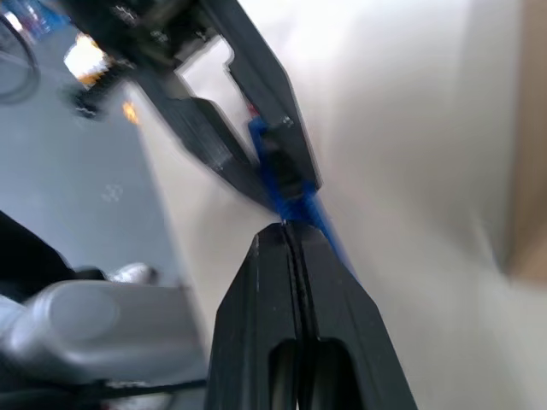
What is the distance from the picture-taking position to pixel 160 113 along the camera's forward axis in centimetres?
11.2

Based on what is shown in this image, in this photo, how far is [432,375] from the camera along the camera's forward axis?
9.3 cm

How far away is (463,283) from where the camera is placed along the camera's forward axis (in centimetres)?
10.3

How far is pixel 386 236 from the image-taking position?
11.7 centimetres

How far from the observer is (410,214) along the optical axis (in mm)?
120

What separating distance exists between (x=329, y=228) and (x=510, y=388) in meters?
0.068

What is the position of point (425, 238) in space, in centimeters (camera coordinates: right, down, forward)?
(5.4, 1.2, 11.4)

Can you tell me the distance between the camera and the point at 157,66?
0.112m

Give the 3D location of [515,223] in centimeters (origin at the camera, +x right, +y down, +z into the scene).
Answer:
(8.1, 0.7, 10.7)

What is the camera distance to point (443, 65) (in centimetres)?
15.4

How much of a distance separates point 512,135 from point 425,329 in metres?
0.082

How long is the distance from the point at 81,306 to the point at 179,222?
0.209m

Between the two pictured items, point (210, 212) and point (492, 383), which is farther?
point (210, 212)

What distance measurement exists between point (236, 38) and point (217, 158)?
3.9 centimetres

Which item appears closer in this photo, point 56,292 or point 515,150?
point 515,150

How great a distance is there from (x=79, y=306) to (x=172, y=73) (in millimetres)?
262

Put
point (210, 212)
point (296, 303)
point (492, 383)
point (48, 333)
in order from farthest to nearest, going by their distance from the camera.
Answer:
point (48, 333)
point (210, 212)
point (492, 383)
point (296, 303)

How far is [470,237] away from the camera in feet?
0.360

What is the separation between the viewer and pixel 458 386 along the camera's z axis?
0.294 feet

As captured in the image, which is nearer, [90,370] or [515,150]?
[515,150]

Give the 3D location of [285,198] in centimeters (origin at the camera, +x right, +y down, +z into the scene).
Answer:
(0.6, -0.2, 11.5)

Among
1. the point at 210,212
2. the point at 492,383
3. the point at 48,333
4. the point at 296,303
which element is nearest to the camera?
the point at 296,303

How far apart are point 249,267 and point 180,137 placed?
0.059 m
